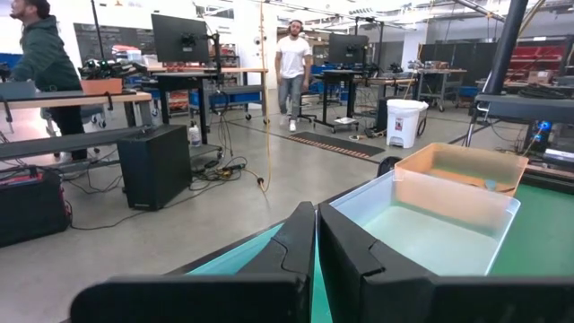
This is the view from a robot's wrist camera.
Of the two, the spot at (299, 240) and the spot at (201, 246), which one is farther back?
=> the spot at (201, 246)
which is nearer, the spot at (466, 166) or the spot at (468, 84)
=> the spot at (466, 166)
How far into the scene is the spot at (469, 67), counting from the camera (meters)?
=> 5.04 m
If you measured from the camera, would the spot at (395, 28) or the spot at (315, 140) be closer?
=> the spot at (315, 140)
How much is the distance from the spot at (466, 166) to the spot at (469, 67) (meters)?
=> 5.44 m
